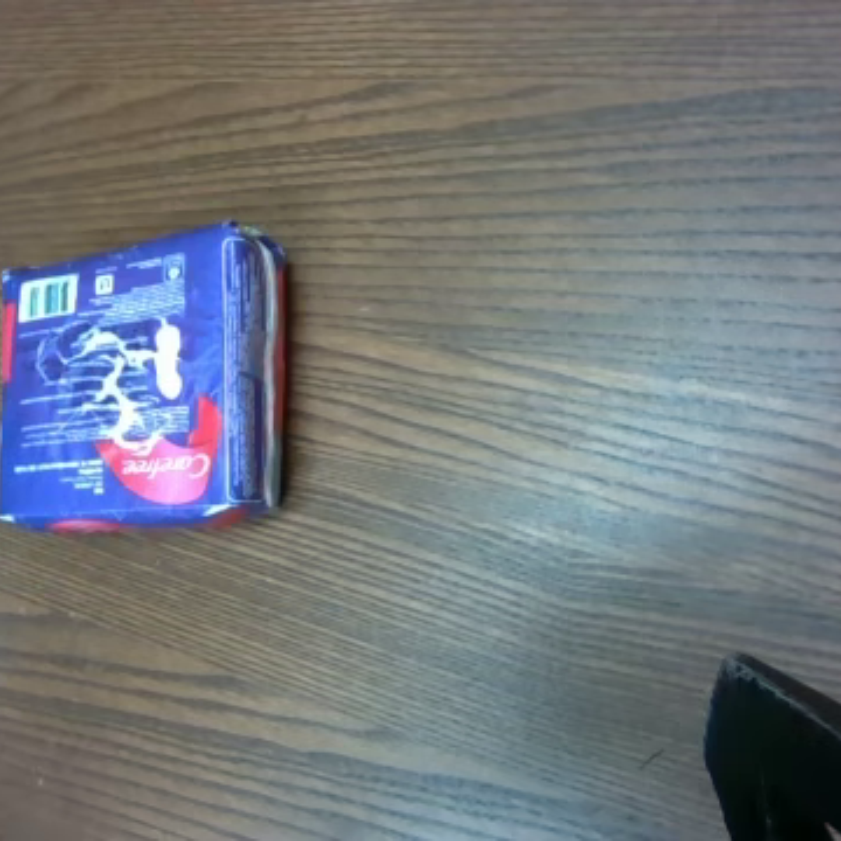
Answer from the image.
Operator: Work out how far the gripper fingertips are from the box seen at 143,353. Use millimeters. Number only.
Robot: 238
Operator: how far forward must the claw go to be level with the small barcode seen at 50,293
Use millimeters. Number only.
Robot: 255
Operator: My fingers vs the small barcode seen at 50,293: how far apart, left to right, in millimeters? Number only. Use signs: + is right.
Robot: -129
